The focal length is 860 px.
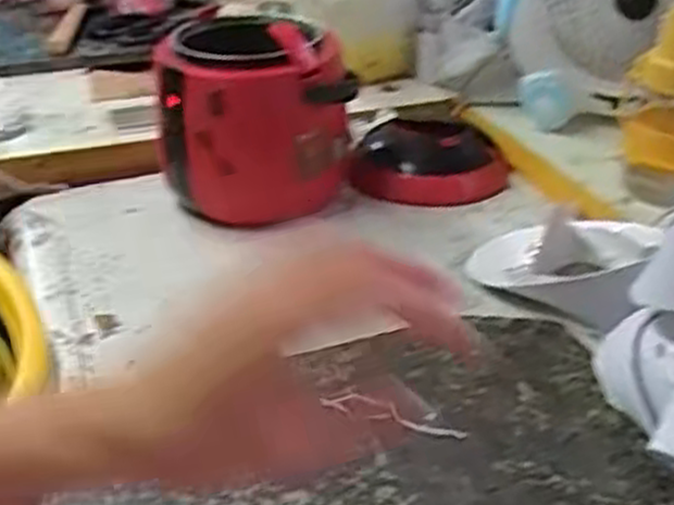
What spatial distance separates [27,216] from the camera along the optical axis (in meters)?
0.830

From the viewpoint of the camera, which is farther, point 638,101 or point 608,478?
point 638,101

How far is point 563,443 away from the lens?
1.766 ft

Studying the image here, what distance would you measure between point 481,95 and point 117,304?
49.1 cm

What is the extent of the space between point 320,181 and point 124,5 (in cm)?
56.1

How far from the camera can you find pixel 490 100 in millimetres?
984

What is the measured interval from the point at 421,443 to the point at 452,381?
0.218ft

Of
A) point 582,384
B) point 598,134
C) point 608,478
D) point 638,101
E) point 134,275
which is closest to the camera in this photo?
point 608,478

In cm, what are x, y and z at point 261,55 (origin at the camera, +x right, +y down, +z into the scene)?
(-6.6, -17.2, 74.1)

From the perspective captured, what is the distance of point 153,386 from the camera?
284mm

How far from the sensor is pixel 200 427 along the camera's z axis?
0.277 meters

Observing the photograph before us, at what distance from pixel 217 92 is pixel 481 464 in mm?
386

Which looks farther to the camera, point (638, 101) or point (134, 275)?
point (638, 101)

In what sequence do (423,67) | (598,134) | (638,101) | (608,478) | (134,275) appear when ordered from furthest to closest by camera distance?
(423,67), (598,134), (638,101), (134,275), (608,478)

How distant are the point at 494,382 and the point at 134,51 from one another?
2.353 feet

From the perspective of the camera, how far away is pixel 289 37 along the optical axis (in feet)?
2.576

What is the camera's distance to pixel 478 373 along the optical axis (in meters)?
0.600

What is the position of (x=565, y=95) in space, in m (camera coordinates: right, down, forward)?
(0.240, -0.166, 0.914)

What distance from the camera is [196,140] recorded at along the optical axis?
0.773 meters

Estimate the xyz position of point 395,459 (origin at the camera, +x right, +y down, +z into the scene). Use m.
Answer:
(0.035, 0.125, 0.526)

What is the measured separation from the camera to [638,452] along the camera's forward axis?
0.528 meters

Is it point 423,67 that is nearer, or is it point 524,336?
point 524,336

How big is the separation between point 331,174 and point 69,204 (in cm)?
26.4
